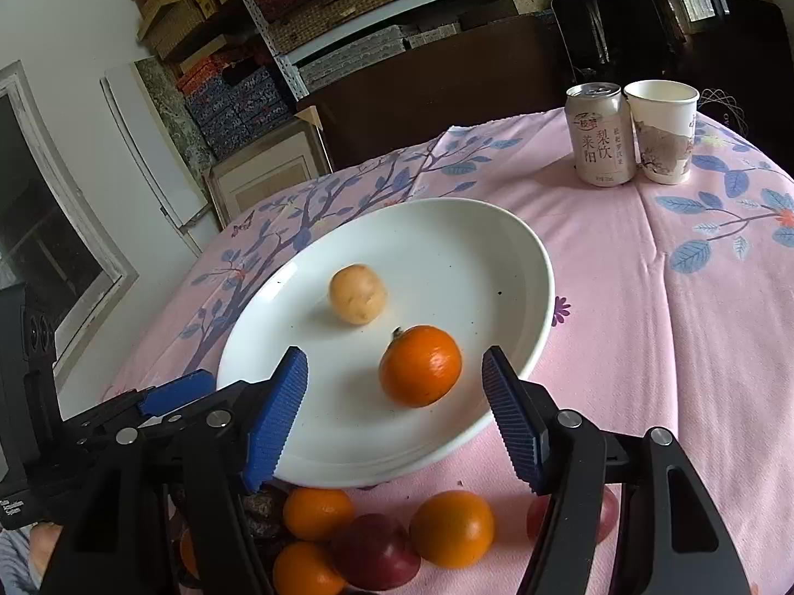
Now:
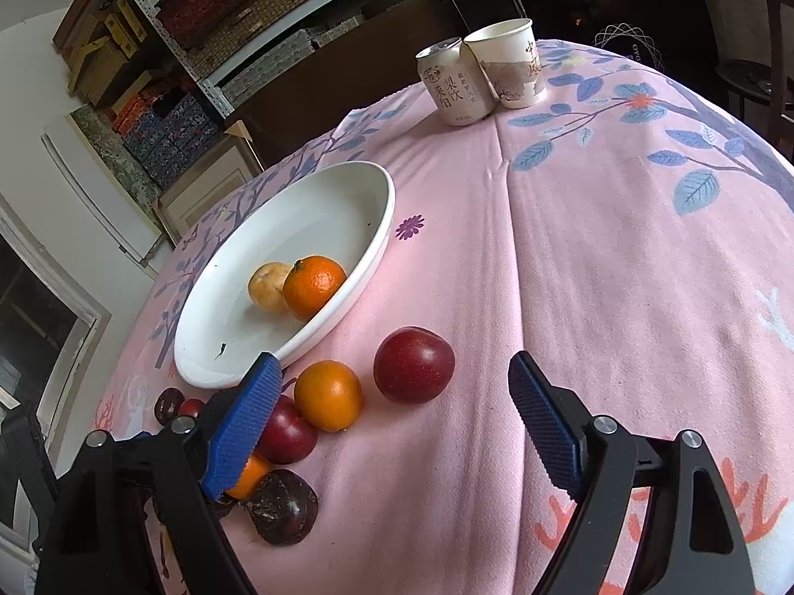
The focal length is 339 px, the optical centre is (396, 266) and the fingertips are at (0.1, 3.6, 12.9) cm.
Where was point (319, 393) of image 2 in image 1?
[447, 532]
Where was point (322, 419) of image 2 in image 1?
[441, 557]
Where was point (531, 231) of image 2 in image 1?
[695, 359]
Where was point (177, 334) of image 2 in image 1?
[223, 352]
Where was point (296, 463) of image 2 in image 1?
[388, 589]
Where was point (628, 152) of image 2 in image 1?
[782, 282]
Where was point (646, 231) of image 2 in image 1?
[793, 384]
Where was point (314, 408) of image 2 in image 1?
[436, 545]
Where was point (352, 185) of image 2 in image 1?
[478, 232]
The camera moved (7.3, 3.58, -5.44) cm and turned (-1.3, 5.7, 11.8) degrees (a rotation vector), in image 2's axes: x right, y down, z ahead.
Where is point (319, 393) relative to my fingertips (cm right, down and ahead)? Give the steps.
Match in image 1: (447, 532)
Lens distortion: too large to triangulate
Depth by eye ≈ 16.0 cm
Right of the camera ≈ -3.9 cm
Down from the camera ≈ 6.4 cm
From the fingertips = (right, down, depth) - fingertips = (-3.9, 6.4, 16.0) - (0.1, 3.6, 12.9) = (-4.0, 2.8, 3.1) cm
Between the fingers? no
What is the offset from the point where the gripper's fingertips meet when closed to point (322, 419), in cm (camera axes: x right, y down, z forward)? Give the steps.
Match in image 1: (441, 557)
Lens distortion: too large to triangulate
Depth by eye ≈ 15.8 cm
Right of the camera ≈ -3.8 cm
Down from the camera ≈ 7.8 cm
From the fingertips = (right, down, depth) - fingertips = (-3.8, 7.8, 15.8) - (0.1, 3.6, 12.9) = (-3.9, 4.2, 2.9) cm
Between the fingers? no
